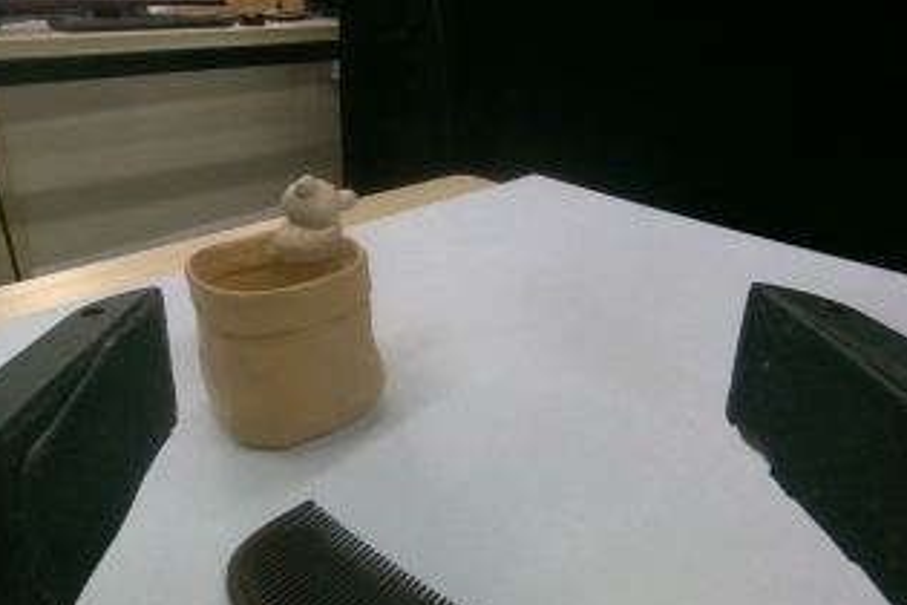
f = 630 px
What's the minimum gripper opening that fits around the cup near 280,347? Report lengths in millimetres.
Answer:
71 mm
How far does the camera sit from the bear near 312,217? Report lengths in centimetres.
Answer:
27.9 cm
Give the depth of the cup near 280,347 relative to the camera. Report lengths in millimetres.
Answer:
249 mm
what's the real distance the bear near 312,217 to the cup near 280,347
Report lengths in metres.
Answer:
0.063 m
